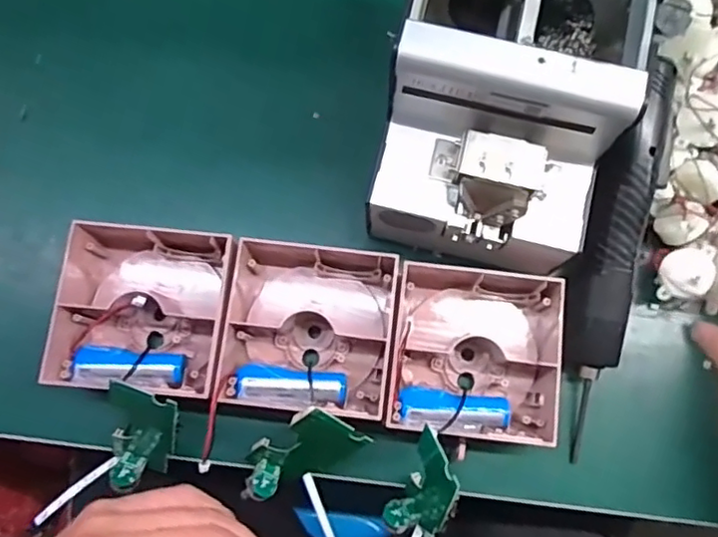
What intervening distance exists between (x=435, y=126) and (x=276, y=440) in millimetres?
218

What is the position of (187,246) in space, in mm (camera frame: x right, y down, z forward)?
(-114, -15, 414)

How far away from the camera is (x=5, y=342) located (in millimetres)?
420

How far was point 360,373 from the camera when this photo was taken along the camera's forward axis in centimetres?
40.2

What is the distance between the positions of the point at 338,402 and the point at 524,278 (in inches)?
5.44

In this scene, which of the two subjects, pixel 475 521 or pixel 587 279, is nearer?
pixel 587 279

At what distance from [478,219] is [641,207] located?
11.1 centimetres

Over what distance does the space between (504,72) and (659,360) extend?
234mm

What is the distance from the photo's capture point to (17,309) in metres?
0.429

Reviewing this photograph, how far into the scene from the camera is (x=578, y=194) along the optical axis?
34.8cm

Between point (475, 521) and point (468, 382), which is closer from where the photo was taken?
point (468, 382)

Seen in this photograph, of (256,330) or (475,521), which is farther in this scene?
(475,521)

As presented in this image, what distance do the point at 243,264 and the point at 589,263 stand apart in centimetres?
22.1

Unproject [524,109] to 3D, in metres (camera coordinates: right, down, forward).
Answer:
(0.085, -0.082, 0.310)

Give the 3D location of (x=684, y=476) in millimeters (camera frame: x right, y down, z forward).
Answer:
(211, 135, 394)

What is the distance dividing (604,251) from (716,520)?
183mm

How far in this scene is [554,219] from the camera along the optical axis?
34.8 centimetres

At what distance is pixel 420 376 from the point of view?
40.0 cm

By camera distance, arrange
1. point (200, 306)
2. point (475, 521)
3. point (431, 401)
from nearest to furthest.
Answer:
point (431, 401), point (200, 306), point (475, 521)

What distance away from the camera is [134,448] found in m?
0.400

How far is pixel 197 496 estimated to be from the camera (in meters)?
0.300

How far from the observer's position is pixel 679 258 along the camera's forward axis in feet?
1.281

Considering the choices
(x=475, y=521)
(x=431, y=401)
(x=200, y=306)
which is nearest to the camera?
(x=431, y=401)
